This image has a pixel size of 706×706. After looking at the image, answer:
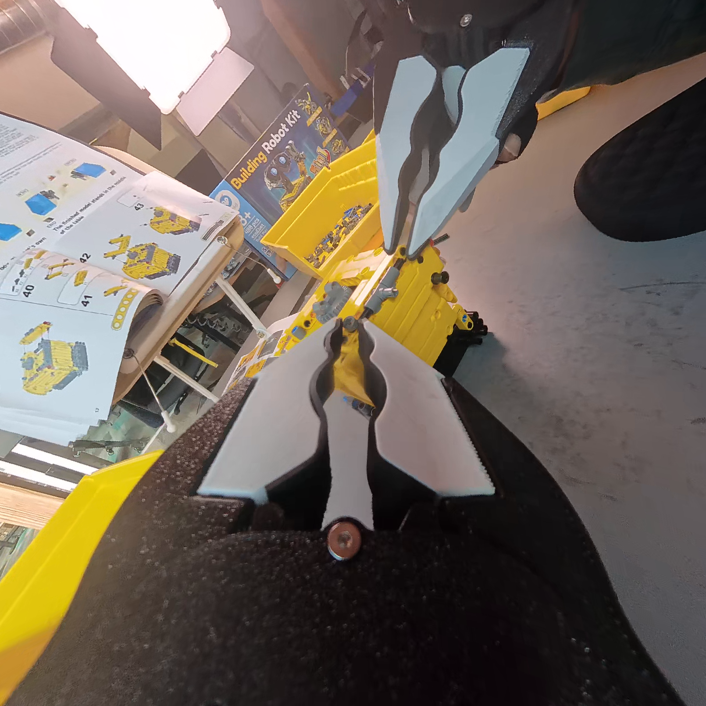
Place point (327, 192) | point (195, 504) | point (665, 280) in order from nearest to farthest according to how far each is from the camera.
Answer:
point (195, 504) → point (665, 280) → point (327, 192)

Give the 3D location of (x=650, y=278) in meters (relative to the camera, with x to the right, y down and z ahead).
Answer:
(0.173, -0.043, 0.172)

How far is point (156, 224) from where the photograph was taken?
1.243 feet

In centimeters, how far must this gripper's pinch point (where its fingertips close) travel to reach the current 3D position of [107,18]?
63.2

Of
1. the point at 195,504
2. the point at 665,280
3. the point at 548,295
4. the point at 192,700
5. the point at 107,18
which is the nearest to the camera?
the point at 192,700

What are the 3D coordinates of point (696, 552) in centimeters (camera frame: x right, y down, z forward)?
(12.5, 7.3, 10.8)

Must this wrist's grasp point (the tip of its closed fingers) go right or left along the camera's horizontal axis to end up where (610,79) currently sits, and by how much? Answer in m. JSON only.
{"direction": "right", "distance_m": 0.189}

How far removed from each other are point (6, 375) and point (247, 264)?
68.03 inches

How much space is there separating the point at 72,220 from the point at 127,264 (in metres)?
0.088

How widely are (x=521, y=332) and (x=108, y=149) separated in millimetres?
571

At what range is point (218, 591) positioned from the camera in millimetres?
46

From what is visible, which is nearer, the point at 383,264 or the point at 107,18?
the point at 383,264

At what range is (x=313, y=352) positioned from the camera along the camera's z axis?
10.9cm

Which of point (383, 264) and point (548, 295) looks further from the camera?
point (548, 295)

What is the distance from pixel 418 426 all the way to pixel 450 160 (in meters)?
0.135

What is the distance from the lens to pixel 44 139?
387 millimetres

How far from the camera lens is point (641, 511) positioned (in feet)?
0.403

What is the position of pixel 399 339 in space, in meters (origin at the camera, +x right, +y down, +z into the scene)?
(0.027, -0.008, 0.169)

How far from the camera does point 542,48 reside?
13.2 centimetres

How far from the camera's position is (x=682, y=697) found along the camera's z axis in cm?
9.4

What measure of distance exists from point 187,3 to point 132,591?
784 mm

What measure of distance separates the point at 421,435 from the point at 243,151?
0.752m

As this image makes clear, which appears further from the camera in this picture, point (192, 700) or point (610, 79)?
point (610, 79)

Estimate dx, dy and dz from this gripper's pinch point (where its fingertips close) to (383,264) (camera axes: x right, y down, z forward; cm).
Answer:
(1.8, -3.6, 1.7)

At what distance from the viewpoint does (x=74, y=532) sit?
1.261ft

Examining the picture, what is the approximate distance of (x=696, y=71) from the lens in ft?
0.787

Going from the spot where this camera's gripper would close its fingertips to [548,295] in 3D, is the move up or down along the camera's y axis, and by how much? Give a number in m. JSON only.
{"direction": "up", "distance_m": 0.026}
